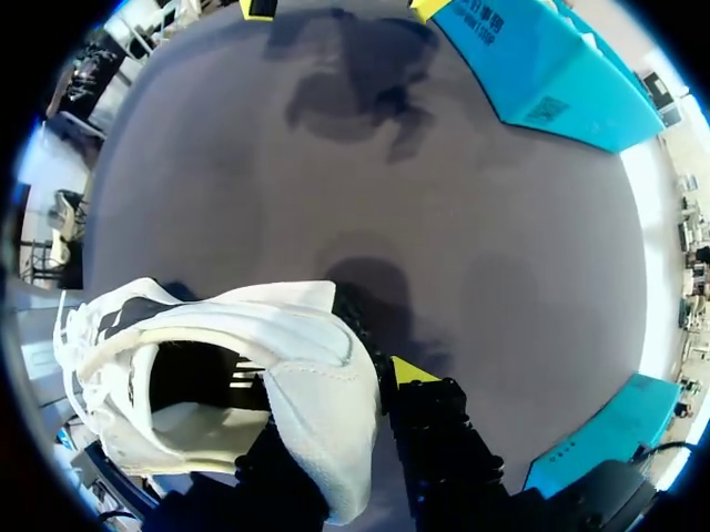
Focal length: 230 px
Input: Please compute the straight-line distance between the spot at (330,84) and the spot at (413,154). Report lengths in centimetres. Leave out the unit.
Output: 11.5
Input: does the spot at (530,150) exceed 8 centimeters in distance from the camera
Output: Yes.
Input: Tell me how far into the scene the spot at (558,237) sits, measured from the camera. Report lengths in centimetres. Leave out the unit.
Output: 17.6
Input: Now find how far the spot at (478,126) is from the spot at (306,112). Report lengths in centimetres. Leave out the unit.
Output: 16.2
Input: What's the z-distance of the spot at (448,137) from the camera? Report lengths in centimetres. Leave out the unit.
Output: 17.3
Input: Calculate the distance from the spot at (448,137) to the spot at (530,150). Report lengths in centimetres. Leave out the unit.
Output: 10.0
